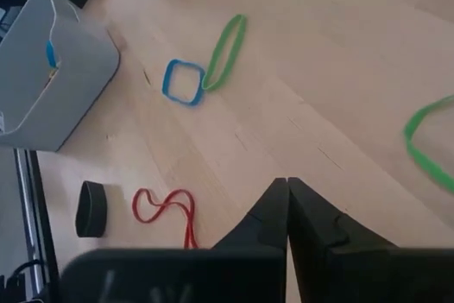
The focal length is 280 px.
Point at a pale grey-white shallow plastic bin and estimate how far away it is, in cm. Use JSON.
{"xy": [39, 105], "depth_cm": 33.5}
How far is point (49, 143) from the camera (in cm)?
37.8
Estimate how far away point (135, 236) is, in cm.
26.8
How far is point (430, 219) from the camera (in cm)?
15.1
